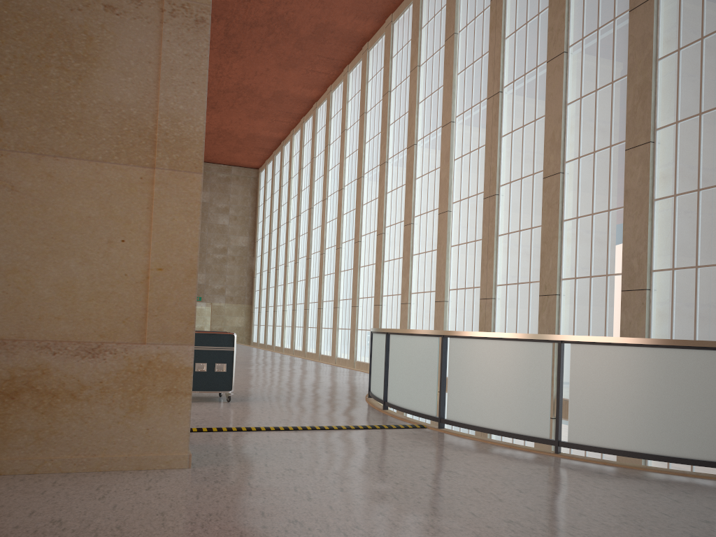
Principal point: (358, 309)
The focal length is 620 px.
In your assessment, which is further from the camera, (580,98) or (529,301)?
(529,301)

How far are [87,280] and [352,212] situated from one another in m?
28.5

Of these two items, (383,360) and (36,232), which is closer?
(36,232)

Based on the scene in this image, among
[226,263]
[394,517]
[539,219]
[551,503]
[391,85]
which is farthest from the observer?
[226,263]

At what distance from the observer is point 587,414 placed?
886 centimetres

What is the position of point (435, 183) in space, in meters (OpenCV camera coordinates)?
(3.20, -5.15, 25.36)

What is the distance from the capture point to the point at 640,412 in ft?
27.8

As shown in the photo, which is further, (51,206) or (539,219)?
(539,219)

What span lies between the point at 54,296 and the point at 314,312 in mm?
34154

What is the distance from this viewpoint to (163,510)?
5.65 meters

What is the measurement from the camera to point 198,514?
5.59m

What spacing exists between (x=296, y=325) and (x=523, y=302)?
1101 inches

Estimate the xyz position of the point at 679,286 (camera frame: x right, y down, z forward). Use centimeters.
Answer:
(718, -51, 1382)

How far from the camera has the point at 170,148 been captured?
24.1ft

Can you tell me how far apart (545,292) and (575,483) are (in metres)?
11.3

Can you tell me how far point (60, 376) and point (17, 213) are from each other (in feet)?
6.07

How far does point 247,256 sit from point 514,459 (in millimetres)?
55074

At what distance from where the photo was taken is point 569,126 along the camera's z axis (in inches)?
695

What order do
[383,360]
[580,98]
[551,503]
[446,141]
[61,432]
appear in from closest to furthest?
[551,503]
[61,432]
[383,360]
[580,98]
[446,141]

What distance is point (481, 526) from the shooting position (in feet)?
18.3

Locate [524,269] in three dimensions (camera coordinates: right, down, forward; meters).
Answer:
(5.19, -1.24, 19.34)

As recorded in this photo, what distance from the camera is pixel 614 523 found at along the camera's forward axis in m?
5.84

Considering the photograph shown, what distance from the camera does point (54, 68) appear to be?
695 cm
